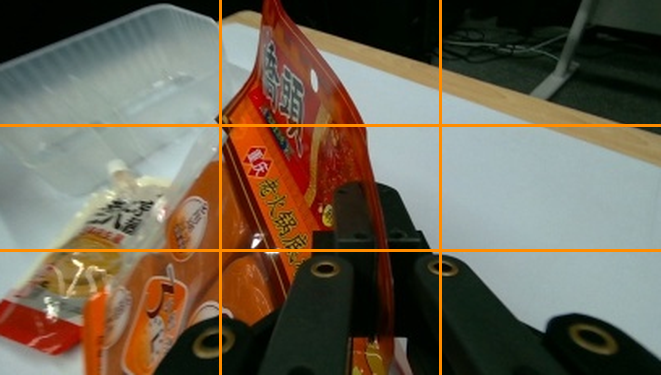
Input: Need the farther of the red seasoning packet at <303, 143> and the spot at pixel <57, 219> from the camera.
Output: The spot at pixel <57, 219>.
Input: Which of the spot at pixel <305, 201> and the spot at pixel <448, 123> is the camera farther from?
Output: The spot at pixel <448, 123>.
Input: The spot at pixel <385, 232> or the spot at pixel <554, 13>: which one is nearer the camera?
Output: The spot at pixel <385, 232>.
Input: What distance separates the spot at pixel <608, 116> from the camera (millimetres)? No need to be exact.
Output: Approx. 1359 millimetres.
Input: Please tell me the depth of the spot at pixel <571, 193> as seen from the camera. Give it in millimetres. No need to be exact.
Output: Approx. 289 millimetres.
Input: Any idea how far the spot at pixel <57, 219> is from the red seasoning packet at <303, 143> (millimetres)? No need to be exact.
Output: Approx. 310 millimetres.
